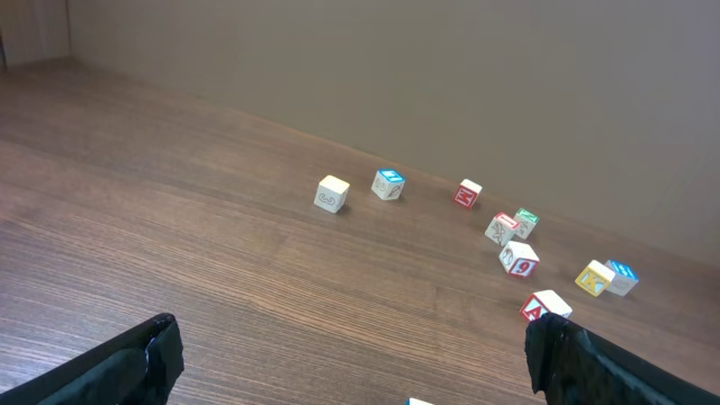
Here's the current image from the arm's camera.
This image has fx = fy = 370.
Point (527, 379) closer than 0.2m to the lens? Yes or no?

no

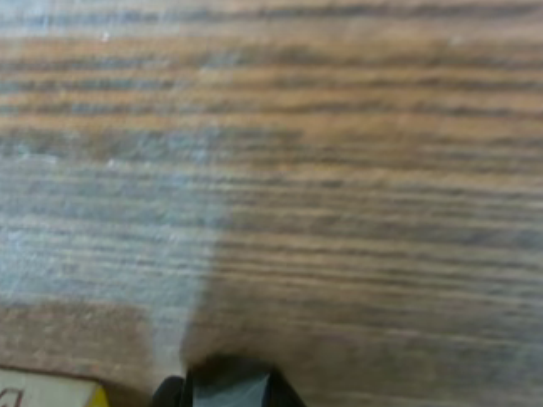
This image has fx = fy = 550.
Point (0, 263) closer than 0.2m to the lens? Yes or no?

yes

